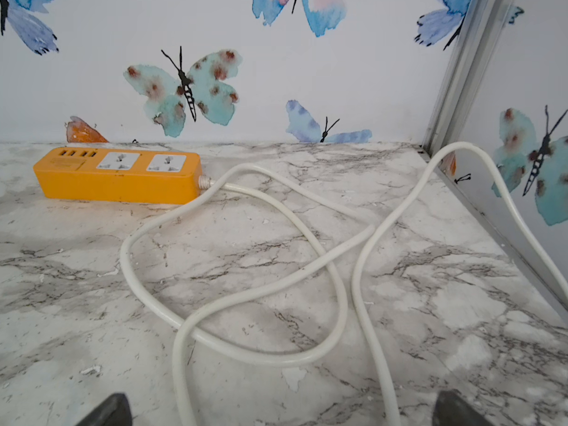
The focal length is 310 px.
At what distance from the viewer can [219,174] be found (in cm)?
37.8

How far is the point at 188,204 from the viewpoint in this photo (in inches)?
12.45

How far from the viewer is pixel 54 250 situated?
10.36 inches

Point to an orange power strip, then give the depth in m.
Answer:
(119, 175), 0.306 m

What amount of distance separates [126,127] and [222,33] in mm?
181

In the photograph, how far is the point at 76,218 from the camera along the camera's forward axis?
296 millimetres

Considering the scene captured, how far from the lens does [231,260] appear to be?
0.267 m

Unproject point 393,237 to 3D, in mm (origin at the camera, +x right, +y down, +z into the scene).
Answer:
(105, 23, 304)

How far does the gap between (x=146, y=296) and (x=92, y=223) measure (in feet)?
0.417

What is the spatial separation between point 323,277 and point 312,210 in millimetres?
89

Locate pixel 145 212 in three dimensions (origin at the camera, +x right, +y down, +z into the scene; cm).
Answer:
(-14.0, 0.0, 31.2)

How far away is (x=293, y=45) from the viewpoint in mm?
419

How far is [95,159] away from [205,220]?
0.133 metres

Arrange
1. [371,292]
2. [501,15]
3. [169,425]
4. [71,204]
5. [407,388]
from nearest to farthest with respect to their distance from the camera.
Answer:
1. [169,425]
2. [407,388]
3. [371,292]
4. [71,204]
5. [501,15]

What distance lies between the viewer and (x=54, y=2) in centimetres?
36.6

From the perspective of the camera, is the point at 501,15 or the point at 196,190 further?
the point at 501,15

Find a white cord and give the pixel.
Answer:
(260, 295)

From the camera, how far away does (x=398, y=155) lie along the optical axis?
44.8cm

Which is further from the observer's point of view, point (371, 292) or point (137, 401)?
point (371, 292)
